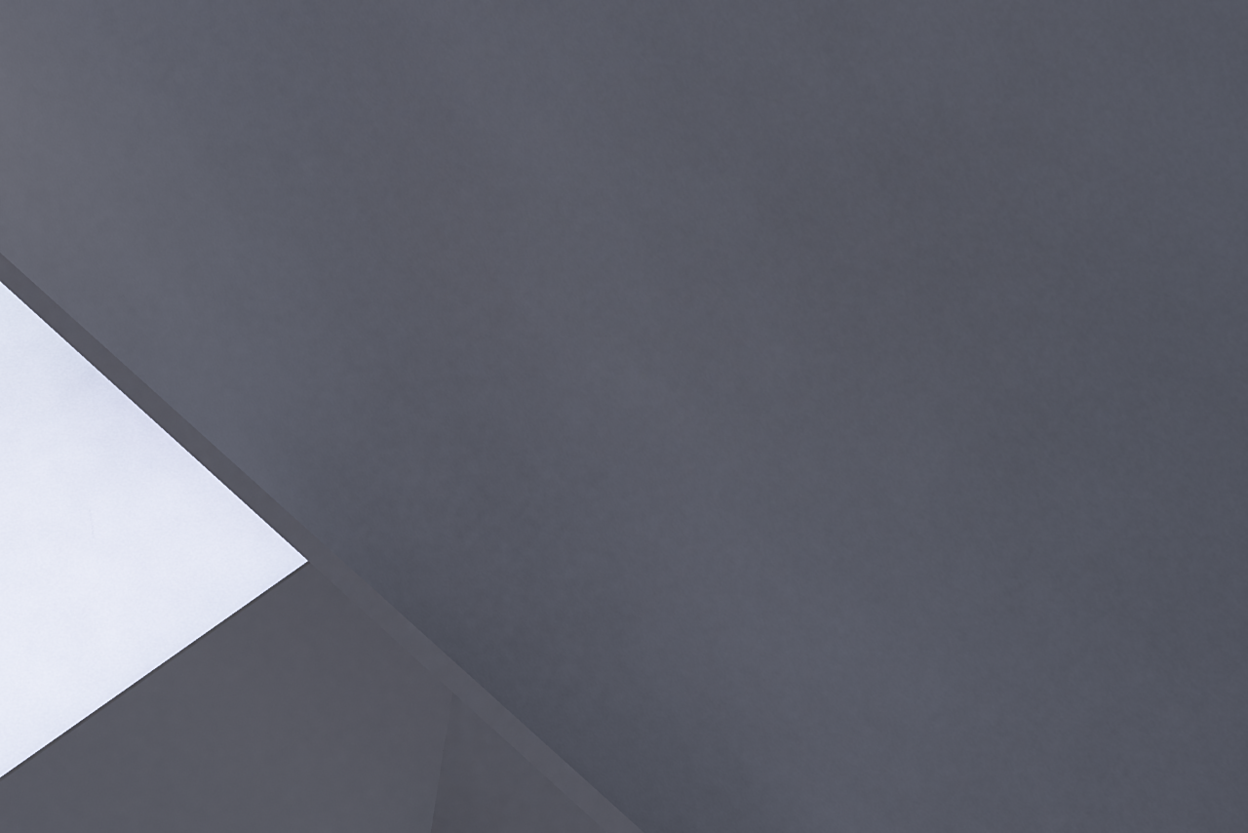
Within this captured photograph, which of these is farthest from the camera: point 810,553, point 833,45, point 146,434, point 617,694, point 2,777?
point 146,434

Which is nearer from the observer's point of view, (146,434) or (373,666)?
(373,666)

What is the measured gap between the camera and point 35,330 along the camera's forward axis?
680 mm

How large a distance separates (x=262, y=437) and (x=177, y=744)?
0.116 meters

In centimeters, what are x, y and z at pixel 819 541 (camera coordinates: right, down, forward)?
(3.1, 2.0, 39.1)

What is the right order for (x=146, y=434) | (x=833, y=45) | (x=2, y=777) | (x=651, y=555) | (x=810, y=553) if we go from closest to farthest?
(x=833, y=45) < (x=810, y=553) < (x=651, y=555) < (x=2, y=777) < (x=146, y=434)

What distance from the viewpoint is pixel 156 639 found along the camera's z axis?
2.038 feet

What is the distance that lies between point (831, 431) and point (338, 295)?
0.392 ft

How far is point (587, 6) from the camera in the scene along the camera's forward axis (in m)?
0.363

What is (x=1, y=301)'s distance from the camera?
0.684m

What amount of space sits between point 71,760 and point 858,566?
0.264 metres

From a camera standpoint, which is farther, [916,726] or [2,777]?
[2,777]

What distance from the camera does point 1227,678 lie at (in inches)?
13.40

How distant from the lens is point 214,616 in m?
0.628

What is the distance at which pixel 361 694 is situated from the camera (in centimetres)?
60.7

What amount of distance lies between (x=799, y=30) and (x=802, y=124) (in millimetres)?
15

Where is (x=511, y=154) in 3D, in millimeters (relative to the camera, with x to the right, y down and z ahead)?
(-18, -41, 396)

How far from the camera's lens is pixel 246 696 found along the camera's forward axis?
1.976ft

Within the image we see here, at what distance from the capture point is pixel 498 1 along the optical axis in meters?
0.378

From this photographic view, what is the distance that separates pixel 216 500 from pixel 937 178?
1.172 ft

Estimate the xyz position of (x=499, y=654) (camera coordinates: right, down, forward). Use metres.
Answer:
(-0.024, 0.046, 0.484)

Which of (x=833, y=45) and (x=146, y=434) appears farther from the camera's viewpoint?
(x=146, y=434)

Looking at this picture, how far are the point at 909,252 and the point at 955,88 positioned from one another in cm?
3.0
